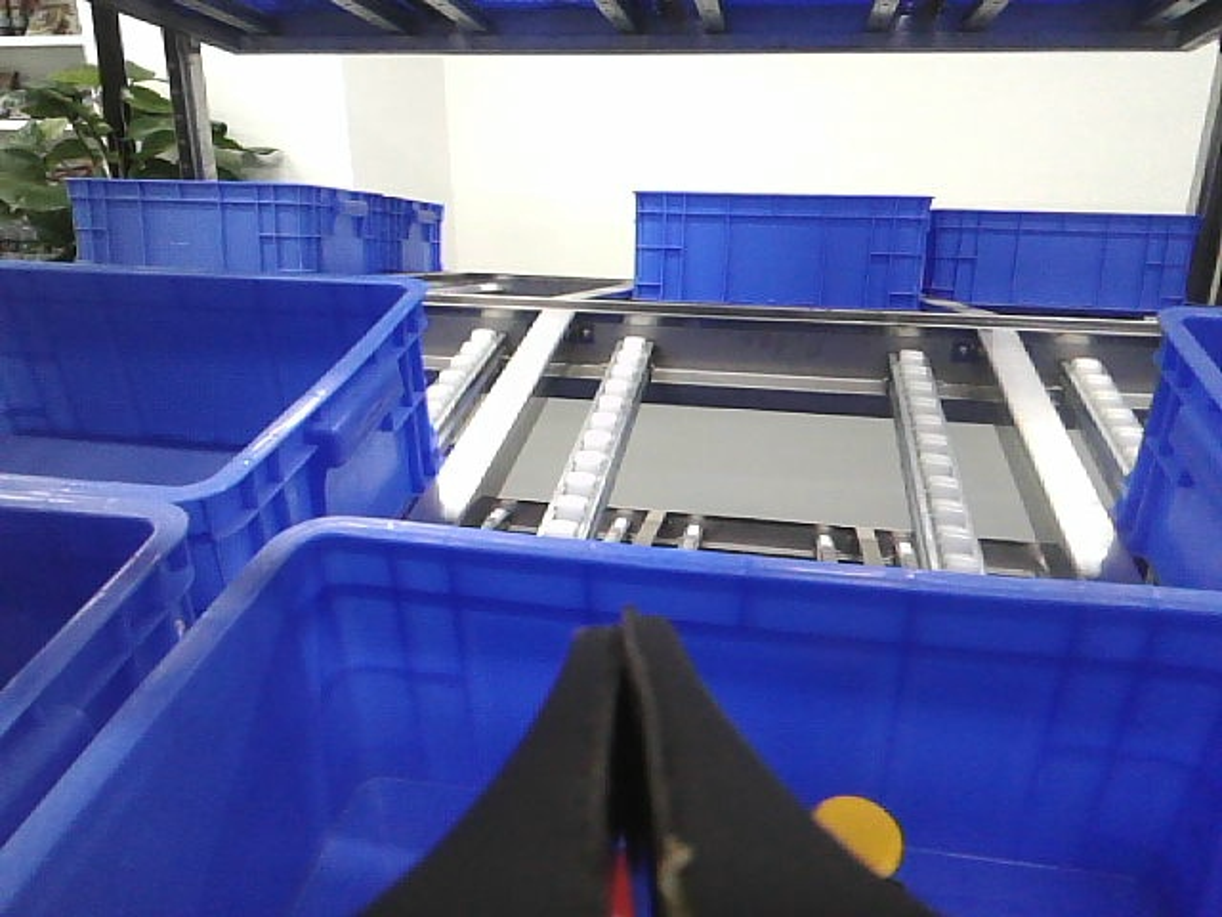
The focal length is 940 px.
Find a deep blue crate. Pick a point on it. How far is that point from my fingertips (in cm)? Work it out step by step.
Where the fingertips would meet: pixel (629, 694), depth ≈ 11.7 cm
Deep blue crate: pixel (787, 249), depth ≈ 142.6 cm
Forward = object depth - fingertip depth = 142.6 - 11.7 = 130.9 cm
Right of the fingertips ≈ 27.4 cm
Down from the fingertips ≈ -31.6 cm
Distance = √(forward² + right² + down²) = √(130.9² + 27.4² + (-31.6)²) = 137.4 cm
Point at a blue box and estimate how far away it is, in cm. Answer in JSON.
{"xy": [218, 228], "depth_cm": 154.6}
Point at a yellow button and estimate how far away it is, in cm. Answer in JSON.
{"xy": [860, 822], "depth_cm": 38.8}
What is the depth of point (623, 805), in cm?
9.3
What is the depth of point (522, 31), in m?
1.979
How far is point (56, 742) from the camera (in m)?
0.359
